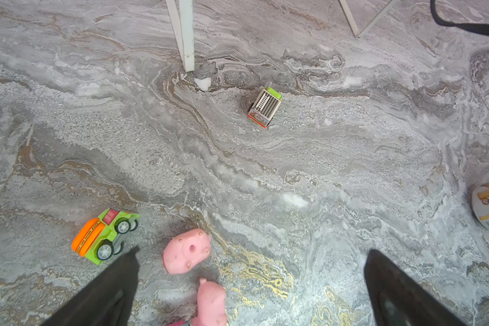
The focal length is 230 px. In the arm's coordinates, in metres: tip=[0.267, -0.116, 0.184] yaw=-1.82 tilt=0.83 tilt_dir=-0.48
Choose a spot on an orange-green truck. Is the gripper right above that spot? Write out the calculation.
Orange-green truck: at (102, 235)
Where the gripper would land: (212, 233)
Error right in the image: about -0.100 m
Error up in the image: about 0.001 m
Image right, in the arm's axes = (cos(yaw), sin(yaw)) = (cos(-1.82), sin(-1.82)) = (-0.247, -0.969)
Image up, in the arm's axes = (-sin(yaw), cos(yaw)) = (0.969, -0.247)
Move = error right * image right + error up * image up = -0.100 * (-0.247, -0.969) + 0.001 * (0.969, -0.247) = (0.026, 0.097) m
New position = tip + move = (0.267, -0.116) + (0.026, 0.097) = (0.293, -0.019) m
Distance to move = sqrt(0.026^2 + 0.097^2) = 0.100 m
Lined up (within 0.02 m)? 0.100 >= 0.02, so no
